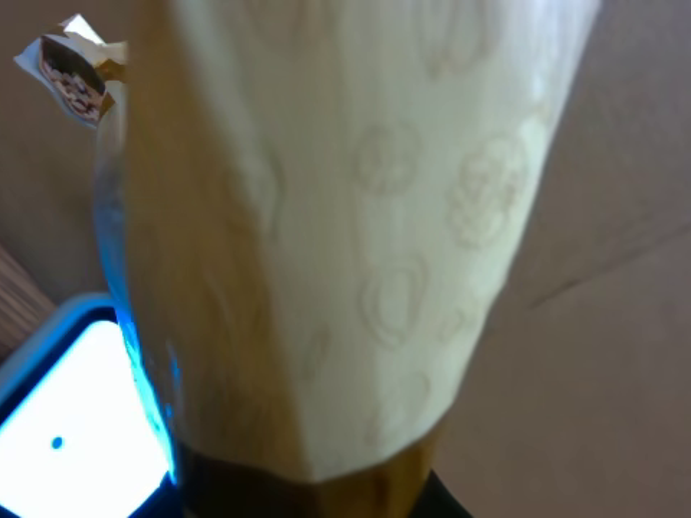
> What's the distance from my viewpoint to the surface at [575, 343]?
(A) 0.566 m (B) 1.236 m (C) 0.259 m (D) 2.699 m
C
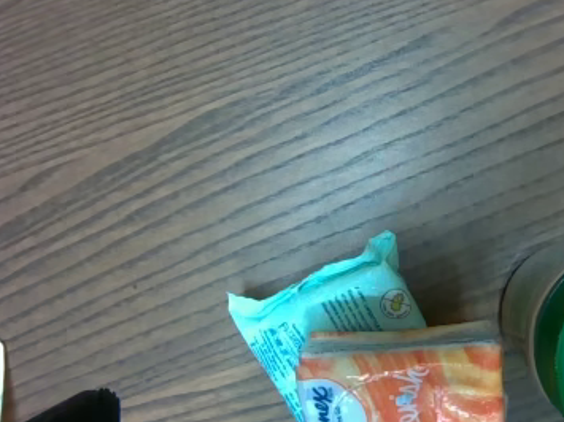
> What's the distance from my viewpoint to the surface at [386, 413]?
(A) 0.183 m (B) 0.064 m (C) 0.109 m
A
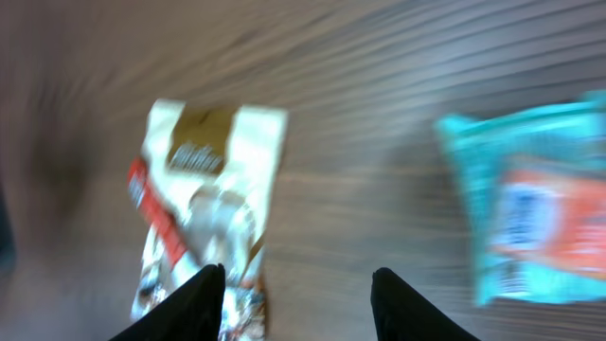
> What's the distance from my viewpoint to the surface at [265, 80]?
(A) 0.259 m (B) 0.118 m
A
